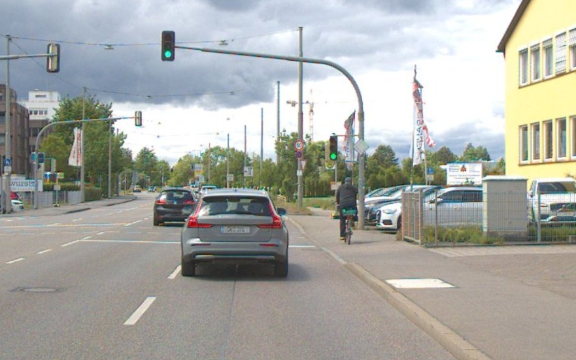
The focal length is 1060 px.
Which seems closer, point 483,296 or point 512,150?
point 483,296

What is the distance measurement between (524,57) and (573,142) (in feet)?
24.1

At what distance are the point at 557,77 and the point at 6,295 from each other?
32846 millimetres

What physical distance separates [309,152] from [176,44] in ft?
123

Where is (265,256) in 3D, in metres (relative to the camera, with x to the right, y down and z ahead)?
(-0.37, 1.17, 16.97)

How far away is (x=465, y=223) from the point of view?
110 ft

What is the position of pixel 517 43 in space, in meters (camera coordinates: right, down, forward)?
(10.55, -5.98, 48.76)

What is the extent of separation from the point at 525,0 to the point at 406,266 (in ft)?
96.9

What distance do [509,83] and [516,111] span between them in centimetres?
171

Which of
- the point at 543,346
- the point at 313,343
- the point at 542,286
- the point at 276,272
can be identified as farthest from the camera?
the point at 276,272

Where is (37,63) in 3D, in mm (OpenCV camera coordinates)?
(-8703, -3876, 36580)

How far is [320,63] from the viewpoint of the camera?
120ft

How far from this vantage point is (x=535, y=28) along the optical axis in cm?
4651

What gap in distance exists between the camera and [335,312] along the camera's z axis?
1377 cm

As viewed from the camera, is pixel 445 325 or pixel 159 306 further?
pixel 159 306

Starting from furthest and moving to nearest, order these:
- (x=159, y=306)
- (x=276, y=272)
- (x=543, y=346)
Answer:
(x=276, y=272), (x=159, y=306), (x=543, y=346)

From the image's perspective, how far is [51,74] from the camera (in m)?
36.8

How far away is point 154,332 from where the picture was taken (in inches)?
455

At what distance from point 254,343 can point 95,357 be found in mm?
1745

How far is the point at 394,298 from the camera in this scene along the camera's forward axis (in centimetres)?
1432

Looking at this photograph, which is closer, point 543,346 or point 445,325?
point 543,346

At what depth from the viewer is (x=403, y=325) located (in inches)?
486

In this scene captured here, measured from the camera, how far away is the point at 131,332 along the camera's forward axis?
11.6 meters
